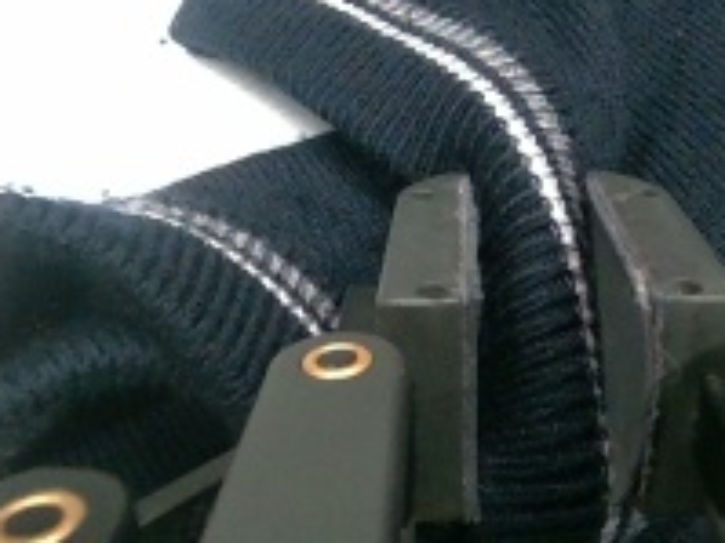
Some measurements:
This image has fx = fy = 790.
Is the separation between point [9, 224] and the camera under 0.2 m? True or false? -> true
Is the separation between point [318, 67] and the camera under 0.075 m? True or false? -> false
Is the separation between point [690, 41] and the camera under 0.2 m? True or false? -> true
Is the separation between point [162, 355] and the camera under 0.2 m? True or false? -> true
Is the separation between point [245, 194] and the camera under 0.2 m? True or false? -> true
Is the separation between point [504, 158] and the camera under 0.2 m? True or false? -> true
